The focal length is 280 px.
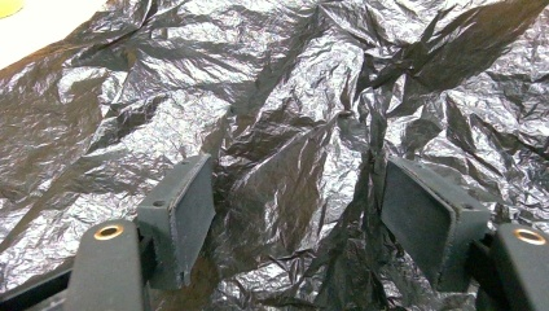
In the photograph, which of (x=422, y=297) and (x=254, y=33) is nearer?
(x=422, y=297)

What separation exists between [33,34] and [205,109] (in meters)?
0.115

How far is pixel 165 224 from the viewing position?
63mm

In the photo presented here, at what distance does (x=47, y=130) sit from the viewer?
12.1 centimetres

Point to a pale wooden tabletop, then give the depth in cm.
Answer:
(44, 22), 15.8 cm

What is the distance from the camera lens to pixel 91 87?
0.133 m

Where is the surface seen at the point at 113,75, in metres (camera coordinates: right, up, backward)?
(-0.078, 0.039, -0.137)

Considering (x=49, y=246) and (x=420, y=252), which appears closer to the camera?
(x=420, y=252)

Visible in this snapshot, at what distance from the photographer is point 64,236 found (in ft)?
0.323

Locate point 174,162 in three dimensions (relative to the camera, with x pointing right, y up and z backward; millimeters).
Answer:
(-39, -3, -109)

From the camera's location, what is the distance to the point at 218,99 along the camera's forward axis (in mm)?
126

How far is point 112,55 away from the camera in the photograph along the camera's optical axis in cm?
14.5

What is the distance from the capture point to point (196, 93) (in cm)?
12.9

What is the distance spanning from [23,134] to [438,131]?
16.9cm

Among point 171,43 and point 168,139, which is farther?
point 171,43

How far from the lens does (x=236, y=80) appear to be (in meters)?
0.132

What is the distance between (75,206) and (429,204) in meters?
0.117
